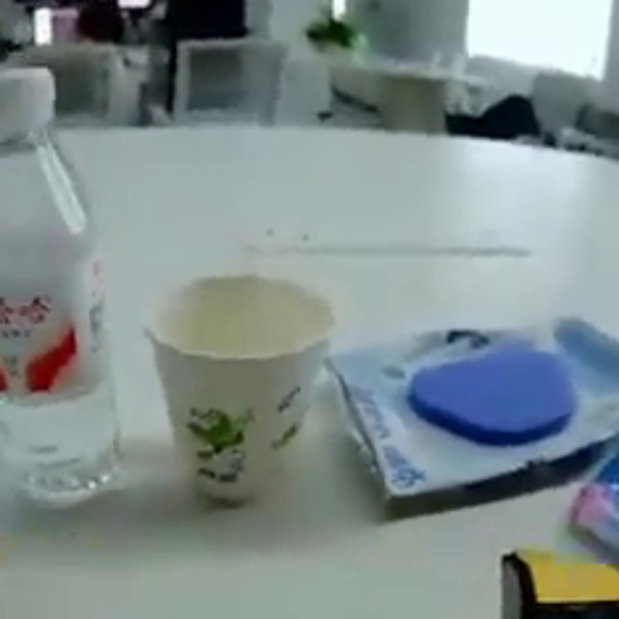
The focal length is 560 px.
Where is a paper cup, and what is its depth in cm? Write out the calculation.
Pixel: (241, 338)
Endpoints: (194, 472), (259, 277)
Span in pixels = sqrt((259 - 194)^2 + (472 - 277)^2) = 206 px
Physical span ≈ 8.7 cm
Distance = focal length * physical span / span in pixels = 560 * 8.7 / 206 = 23.7 cm
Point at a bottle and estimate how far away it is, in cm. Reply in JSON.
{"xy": [19, 230], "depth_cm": 17.3}
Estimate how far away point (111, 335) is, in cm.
35.8
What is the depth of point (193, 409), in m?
0.209
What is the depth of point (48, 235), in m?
0.178
